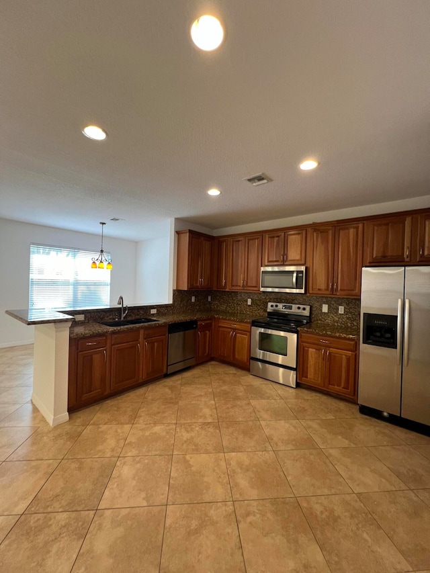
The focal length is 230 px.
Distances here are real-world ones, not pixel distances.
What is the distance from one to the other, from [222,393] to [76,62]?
339 centimetres

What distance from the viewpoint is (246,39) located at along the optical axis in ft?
3.61

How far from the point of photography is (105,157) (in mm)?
2207

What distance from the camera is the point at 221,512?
1523 mm

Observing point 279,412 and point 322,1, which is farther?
point 279,412

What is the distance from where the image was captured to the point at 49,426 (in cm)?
237

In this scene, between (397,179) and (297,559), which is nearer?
(297,559)

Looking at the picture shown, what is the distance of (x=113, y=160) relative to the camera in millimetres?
2260

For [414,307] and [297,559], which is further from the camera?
[414,307]

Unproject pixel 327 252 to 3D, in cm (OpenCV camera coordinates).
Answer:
(166, -50, 341)

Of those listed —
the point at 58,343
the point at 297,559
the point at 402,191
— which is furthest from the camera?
the point at 402,191

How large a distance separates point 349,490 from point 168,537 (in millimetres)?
1325

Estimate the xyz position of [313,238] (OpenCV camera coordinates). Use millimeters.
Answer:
(1516, -745, 3553)

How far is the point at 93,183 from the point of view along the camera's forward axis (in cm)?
282

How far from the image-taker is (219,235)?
507cm

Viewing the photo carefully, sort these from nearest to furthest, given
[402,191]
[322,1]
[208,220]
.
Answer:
[322,1] → [402,191] → [208,220]

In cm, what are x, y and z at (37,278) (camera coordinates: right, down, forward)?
(-403, -18, 525)

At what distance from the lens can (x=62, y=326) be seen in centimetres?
238

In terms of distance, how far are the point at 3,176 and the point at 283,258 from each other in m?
3.90

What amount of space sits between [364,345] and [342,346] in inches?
11.3

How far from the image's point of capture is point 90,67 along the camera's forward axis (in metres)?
1.26

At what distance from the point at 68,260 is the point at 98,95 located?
5.25 meters

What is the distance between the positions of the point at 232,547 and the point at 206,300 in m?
3.98
